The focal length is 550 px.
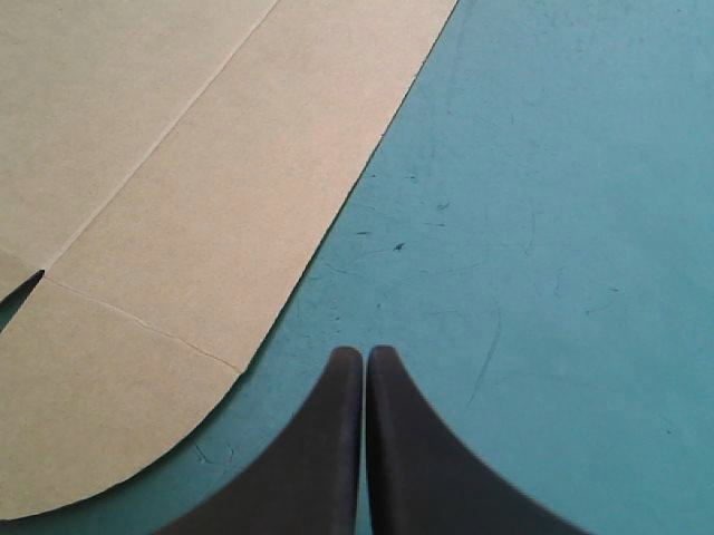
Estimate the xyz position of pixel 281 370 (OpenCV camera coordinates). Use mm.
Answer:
(-31, 54, 231)

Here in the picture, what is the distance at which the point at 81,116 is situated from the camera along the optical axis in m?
0.281

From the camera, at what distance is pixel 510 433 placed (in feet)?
0.745

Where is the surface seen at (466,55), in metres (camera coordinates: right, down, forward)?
(0.066, -0.110, 0.328)

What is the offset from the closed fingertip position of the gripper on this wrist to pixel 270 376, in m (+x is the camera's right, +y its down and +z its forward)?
(-0.037, 0.024, 0.107)

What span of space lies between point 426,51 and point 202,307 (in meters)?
0.197

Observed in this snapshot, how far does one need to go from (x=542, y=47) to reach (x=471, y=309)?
0.181 meters

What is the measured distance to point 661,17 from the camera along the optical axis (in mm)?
357

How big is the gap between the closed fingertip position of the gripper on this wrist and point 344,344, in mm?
117

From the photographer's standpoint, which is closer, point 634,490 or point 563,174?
point 634,490

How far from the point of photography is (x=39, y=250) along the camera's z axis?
0.800 ft

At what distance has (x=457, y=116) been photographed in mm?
305

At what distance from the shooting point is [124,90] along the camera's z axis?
0.291 metres

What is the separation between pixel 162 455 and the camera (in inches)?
8.30

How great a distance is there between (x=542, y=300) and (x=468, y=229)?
4.8 cm

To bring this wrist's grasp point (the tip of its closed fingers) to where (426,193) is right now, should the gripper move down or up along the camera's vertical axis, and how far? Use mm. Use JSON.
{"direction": "up", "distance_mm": 57}

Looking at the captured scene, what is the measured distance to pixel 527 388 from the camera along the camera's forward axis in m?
0.237

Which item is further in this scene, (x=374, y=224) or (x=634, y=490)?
(x=374, y=224)

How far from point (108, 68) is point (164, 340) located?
158 millimetres

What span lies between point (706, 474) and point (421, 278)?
5.54 inches

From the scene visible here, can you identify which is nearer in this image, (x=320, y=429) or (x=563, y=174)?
(x=320, y=429)

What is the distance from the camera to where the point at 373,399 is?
0.320 ft

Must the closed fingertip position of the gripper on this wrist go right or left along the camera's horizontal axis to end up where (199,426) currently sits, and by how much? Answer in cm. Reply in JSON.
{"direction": "left", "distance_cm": 6.3}

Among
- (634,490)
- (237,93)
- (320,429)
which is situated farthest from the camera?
(237,93)

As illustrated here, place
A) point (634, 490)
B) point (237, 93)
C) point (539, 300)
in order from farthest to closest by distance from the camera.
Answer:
point (237, 93) → point (539, 300) → point (634, 490)

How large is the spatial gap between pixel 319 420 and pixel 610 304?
0.212m

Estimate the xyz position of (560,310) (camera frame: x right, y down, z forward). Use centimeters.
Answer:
(9.4, 3.2, 25.5)
